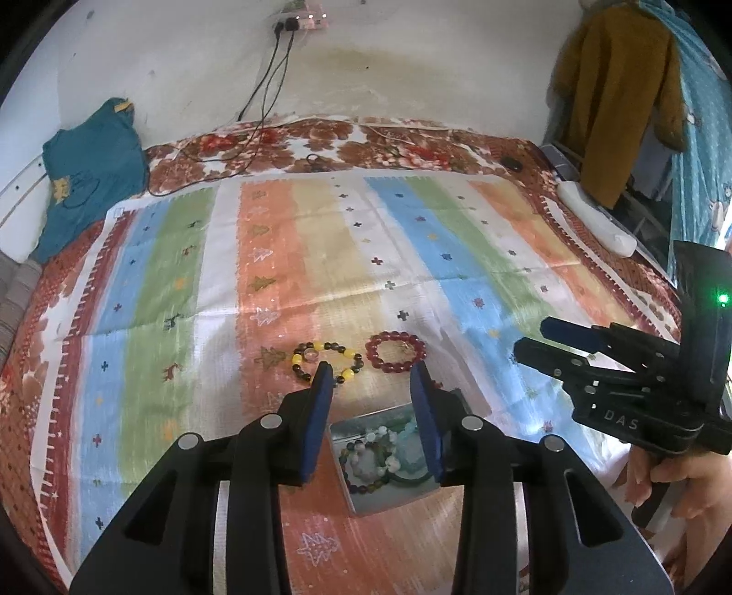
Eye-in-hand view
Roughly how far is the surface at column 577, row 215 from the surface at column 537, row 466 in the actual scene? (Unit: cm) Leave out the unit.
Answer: 109.7
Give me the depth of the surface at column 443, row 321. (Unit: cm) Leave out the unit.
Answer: 41.0
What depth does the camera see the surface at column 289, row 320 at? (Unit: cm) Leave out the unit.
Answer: 37.6
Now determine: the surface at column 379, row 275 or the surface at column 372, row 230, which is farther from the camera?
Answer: surface at column 372, row 230
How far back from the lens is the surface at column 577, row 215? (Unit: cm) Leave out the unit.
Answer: 80.1
